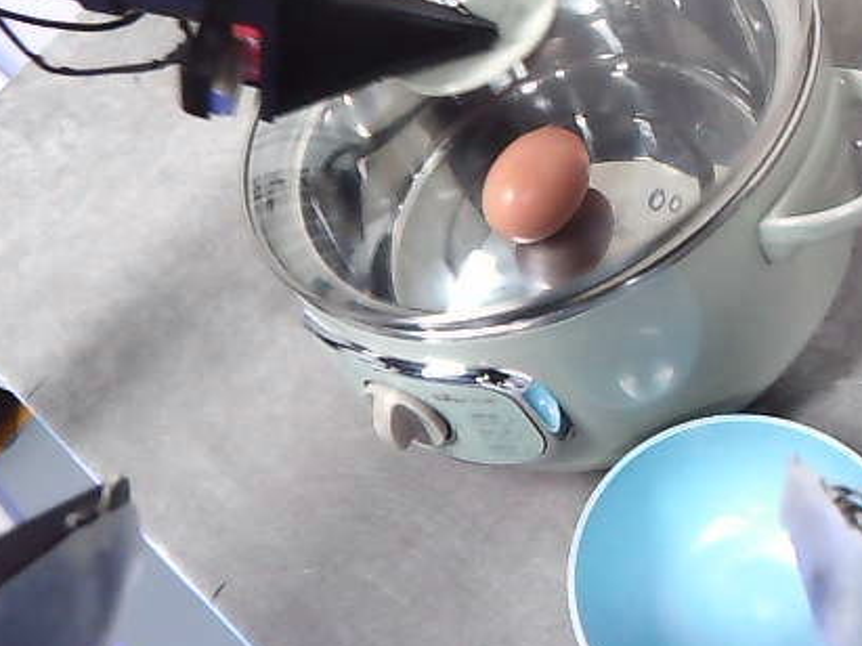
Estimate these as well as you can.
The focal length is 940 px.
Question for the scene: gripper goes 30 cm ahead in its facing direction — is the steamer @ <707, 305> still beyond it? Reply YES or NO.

NO

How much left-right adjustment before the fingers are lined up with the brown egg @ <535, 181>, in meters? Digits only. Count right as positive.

0.029

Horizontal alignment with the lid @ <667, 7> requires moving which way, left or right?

right

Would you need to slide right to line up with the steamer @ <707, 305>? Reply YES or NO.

YES

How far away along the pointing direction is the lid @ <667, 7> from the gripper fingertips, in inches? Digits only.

12.8

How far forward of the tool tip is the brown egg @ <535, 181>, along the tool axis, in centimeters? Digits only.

29.6

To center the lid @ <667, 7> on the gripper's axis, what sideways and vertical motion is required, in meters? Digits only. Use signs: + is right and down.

[0.087, -0.050]

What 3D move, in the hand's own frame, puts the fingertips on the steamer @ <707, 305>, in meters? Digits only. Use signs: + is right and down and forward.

[0.083, 0.042, 0.195]

